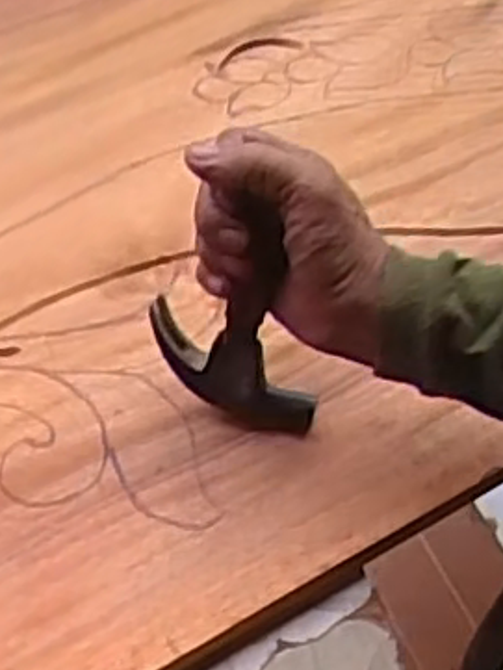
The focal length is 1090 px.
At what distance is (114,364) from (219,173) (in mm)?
176

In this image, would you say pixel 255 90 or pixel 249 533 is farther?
pixel 255 90

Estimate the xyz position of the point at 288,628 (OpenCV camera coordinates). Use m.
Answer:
(0.021, 0.170, 0.619)

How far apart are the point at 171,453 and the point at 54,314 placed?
13.0cm

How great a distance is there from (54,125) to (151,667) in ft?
1.36

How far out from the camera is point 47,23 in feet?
2.87

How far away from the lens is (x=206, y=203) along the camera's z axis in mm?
597

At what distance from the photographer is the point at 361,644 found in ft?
2.02

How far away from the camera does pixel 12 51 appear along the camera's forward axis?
0.86 metres

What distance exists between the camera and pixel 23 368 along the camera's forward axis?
0.70 metres

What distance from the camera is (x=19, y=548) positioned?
2.060 ft

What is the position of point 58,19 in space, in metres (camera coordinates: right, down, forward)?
(-0.145, -0.234, 0.878)

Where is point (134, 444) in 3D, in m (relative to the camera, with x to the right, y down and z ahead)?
(-0.071, 0.067, 0.666)

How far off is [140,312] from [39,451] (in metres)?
0.12

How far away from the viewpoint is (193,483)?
25.58 inches

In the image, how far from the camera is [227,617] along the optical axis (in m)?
0.60

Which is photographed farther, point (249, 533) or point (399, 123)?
point (399, 123)

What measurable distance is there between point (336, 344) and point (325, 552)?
121mm

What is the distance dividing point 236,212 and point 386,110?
0.886 ft

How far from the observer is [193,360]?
658 mm
